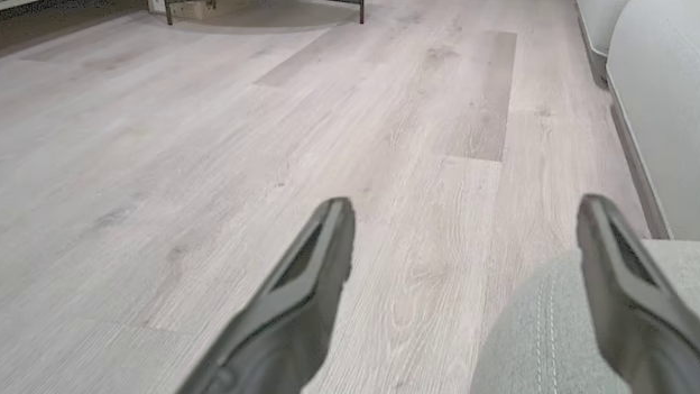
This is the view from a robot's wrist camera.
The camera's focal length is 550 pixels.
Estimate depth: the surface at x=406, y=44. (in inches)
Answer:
About 76.8 inches.
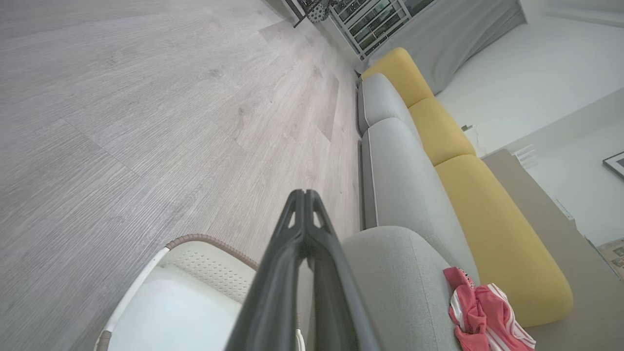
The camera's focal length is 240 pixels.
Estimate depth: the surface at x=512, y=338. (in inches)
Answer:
About 17.6 inches.
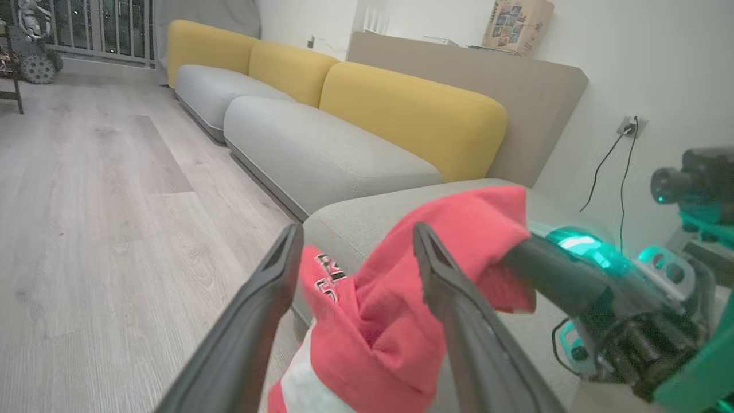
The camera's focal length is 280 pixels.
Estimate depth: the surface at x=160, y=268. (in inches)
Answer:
About 30.7 inches.
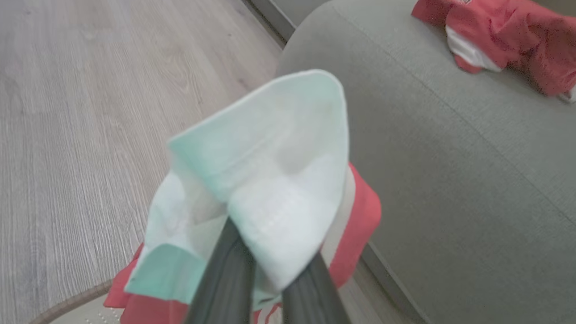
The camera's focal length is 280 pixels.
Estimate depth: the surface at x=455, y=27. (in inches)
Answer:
About 14.0 inches.
